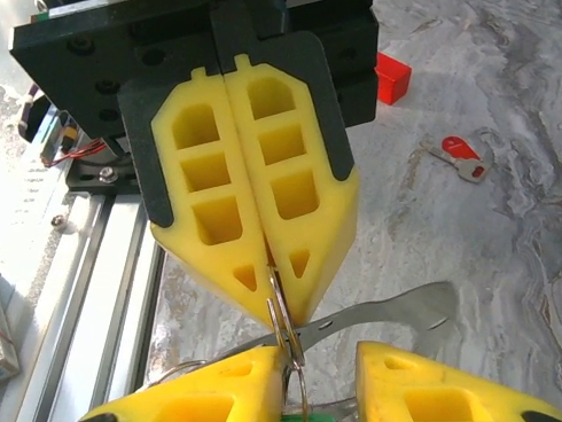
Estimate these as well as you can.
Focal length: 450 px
What distance is point (436, 228) from the camera at?

33.3 cm

Which is farther out, point (12, 273) or point (155, 397)?

point (12, 273)

Depth estimate for point (63, 167), please.

38.4 cm

Tell me the distance from the camera to point (180, 305).

30.3 cm

please estimate depth for point (96, 93)

13.3 cm

how far is it point (436, 228) to point (180, 305)

19.3 cm

Tell me the distance from the viewpoint to point (457, 192).

35.5 cm

how far apart point (155, 397) and point (12, 273)

30.2 cm

